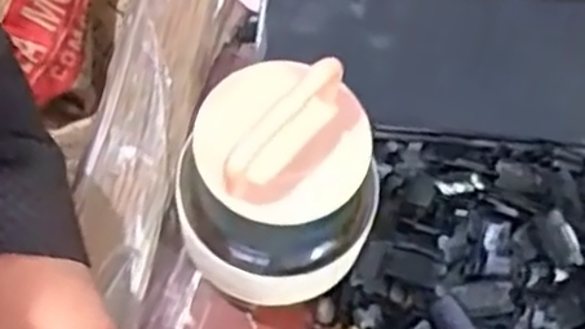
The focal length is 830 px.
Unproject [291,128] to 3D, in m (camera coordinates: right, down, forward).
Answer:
(0.000, -0.012, 0.285)

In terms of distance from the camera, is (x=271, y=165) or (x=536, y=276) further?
(x=536, y=276)

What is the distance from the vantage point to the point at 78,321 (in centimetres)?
29.5

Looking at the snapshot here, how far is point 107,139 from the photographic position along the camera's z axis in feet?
1.238

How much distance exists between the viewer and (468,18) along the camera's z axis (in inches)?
15.52

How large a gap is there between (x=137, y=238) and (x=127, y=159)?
3.9 centimetres

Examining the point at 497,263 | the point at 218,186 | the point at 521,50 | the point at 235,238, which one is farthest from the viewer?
the point at 521,50

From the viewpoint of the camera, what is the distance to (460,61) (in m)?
0.394

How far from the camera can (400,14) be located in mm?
397

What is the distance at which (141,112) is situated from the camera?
388 mm

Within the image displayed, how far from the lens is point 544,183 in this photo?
14.84 inches

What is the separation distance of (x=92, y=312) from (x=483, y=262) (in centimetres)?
16.3

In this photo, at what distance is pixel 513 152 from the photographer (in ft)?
1.268

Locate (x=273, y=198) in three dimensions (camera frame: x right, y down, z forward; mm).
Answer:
(-6, 11, 276)

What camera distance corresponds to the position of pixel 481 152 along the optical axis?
0.387m

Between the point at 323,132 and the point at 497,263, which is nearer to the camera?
the point at 323,132

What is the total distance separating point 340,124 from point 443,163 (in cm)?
11.4

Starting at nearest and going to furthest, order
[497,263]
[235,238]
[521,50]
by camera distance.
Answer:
[235,238], [497,263], [521,50]

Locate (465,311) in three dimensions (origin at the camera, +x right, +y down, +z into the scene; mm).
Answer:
(70, 60, 347)

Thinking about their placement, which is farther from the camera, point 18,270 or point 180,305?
point 180,305

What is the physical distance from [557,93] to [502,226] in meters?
0.074

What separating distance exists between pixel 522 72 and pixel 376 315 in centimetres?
13.2

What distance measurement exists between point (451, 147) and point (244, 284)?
0.128 metres
